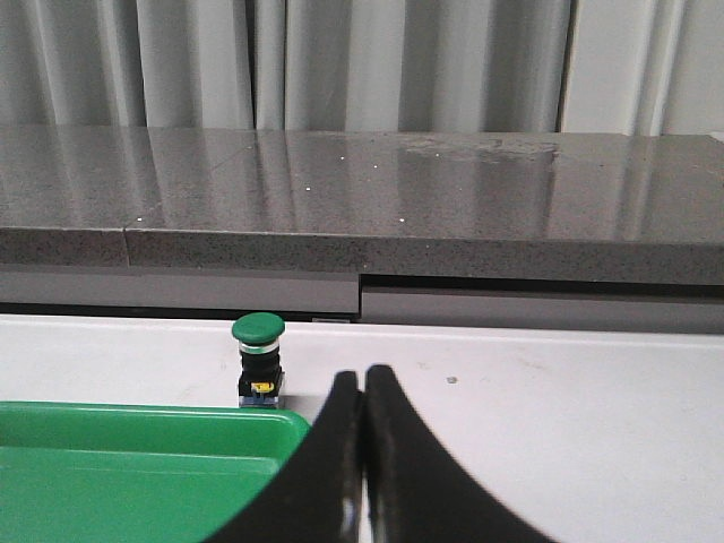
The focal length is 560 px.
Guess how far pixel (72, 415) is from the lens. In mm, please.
roughly 392 mm
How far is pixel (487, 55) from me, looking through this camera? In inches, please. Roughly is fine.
roughly 41 in
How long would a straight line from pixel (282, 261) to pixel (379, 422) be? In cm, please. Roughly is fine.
roughly 45 cm
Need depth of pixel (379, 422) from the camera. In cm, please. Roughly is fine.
roughly 9 cm
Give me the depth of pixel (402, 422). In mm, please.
roughly 89 mm
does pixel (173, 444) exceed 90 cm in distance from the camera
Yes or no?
no
